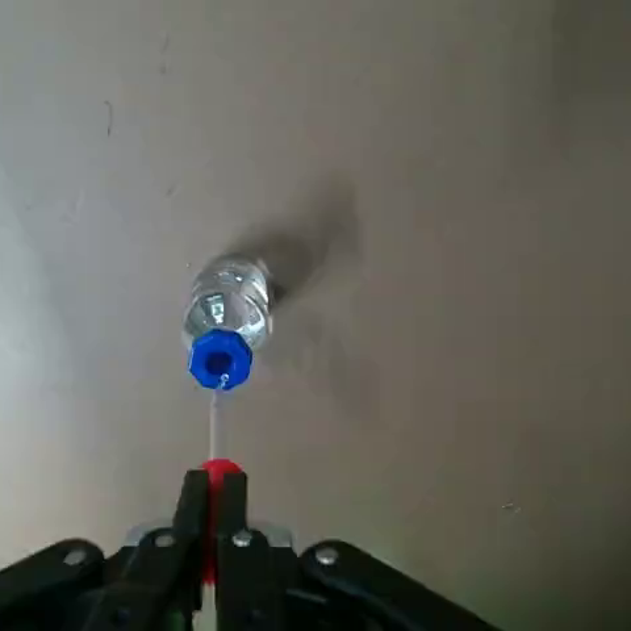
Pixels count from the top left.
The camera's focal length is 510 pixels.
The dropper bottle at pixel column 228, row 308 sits 0.168 metres from the gripper's fingertips.
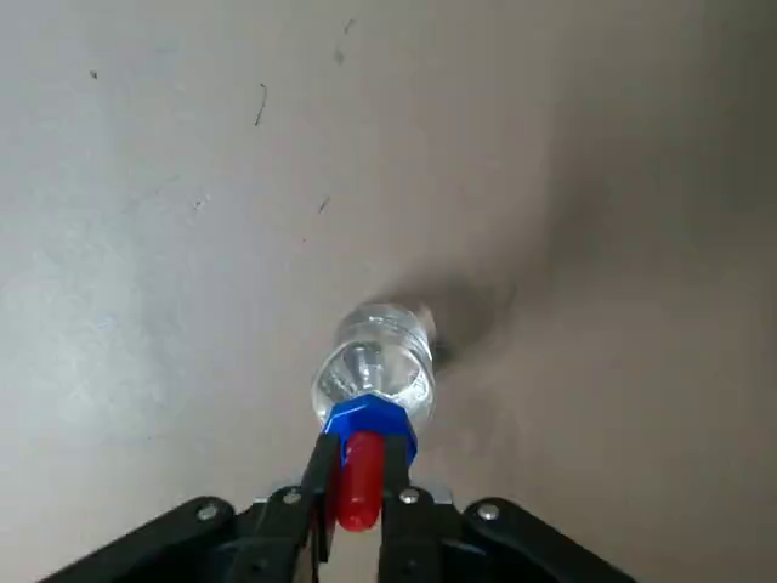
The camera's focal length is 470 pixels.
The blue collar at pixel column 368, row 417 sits 0.014 metres from the gripper's fingertips.
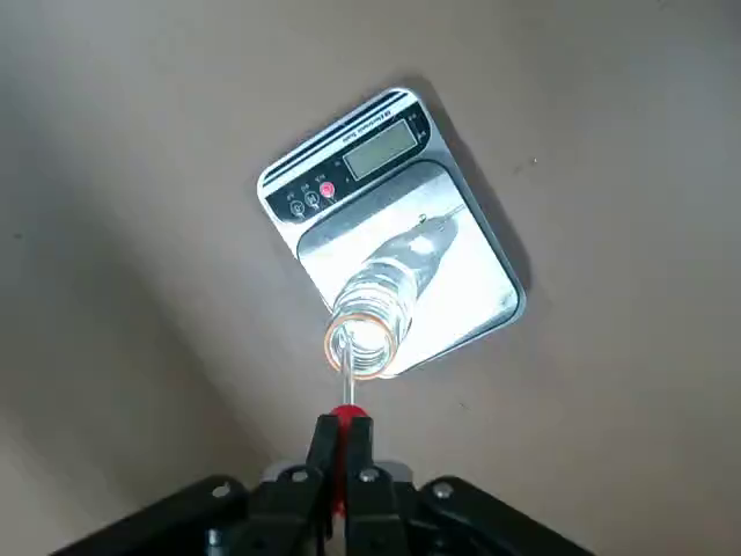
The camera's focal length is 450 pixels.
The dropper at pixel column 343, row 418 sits 0.015 metres from the gripper's fingertips.
